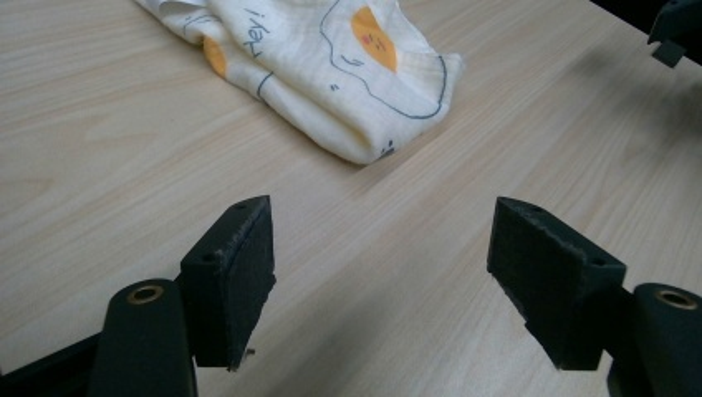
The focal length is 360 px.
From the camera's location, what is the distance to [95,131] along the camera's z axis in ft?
0.525

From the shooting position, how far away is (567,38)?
0.993 feet

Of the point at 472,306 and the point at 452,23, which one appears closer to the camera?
the point at 472,306

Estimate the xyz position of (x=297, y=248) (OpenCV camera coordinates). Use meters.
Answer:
(-0.022, 0.021, 0.149)

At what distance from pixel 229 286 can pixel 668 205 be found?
0.841 feet

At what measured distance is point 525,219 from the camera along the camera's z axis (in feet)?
0.277

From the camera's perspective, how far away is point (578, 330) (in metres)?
0.070

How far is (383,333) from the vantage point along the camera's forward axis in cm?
13.7

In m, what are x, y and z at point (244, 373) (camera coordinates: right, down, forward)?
(-0.036, 0.059, 0.121)

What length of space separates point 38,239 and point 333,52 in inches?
5.66

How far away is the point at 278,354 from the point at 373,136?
0.321ft

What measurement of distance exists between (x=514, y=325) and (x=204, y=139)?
0.530 feet

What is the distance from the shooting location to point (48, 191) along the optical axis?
0.463ft

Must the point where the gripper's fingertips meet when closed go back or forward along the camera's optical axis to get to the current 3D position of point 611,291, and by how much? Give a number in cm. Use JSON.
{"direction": "back", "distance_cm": 4.6}

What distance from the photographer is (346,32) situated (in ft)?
0.593

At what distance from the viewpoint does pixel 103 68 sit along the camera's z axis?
18.1 centimetres

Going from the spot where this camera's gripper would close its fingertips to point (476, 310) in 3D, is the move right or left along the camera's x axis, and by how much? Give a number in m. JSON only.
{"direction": "right", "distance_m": 0.043}

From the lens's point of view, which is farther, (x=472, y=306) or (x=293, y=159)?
(x=293, y=159)

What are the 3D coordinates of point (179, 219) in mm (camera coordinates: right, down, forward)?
(-70, 8, 146)

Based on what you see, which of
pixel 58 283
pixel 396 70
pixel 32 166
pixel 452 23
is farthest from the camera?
pixel 452 23

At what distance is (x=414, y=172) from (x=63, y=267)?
152 millimetres

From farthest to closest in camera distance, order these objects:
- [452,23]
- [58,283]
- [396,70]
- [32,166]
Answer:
[452,23] > [396,70] > [32,166] > [58,283]

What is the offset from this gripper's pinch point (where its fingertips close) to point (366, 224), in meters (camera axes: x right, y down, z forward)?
(-0.003, 0.004, 0.049)

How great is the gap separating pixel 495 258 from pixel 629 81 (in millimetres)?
284

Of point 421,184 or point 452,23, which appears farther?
point 452,23

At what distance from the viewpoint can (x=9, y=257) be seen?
12.5cm

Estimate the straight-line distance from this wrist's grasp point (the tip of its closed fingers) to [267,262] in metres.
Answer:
0.038
